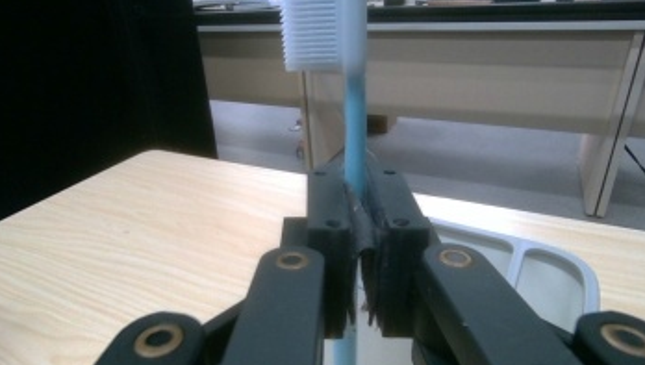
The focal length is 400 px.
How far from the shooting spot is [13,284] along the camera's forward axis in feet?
1.316

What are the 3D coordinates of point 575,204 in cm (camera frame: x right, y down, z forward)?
(101.8, 8.9, 163.5)

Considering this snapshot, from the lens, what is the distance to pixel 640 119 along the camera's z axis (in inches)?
52.01

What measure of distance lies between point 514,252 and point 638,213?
172.5 centimetres

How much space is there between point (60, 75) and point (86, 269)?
1.134m

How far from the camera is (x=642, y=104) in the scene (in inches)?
50.99

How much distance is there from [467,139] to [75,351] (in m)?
2.219

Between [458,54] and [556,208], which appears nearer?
[458,54]

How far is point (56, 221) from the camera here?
1.660 ft

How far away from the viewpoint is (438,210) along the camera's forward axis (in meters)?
0.471

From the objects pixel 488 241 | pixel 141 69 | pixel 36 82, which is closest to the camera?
pixel 488 241

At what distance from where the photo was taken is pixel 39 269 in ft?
1.380

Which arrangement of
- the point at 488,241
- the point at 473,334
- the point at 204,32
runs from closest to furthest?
the point at 473,334
the point at 488,241
the point at 204,32

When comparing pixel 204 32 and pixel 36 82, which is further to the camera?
pixel 204 32

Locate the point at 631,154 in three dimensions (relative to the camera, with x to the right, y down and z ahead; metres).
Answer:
(1.361, -0.124, 1.786)

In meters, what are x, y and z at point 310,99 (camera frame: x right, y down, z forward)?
(-0.054, -0.377, 1.805)

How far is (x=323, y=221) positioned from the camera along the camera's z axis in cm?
8.2

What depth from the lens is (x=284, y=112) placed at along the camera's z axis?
2.846m

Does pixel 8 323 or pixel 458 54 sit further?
pixel 458 54

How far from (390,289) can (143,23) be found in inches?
60.96

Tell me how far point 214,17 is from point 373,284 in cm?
137.0

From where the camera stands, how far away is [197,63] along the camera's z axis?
53.31 inches

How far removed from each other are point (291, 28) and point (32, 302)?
1.366 ft
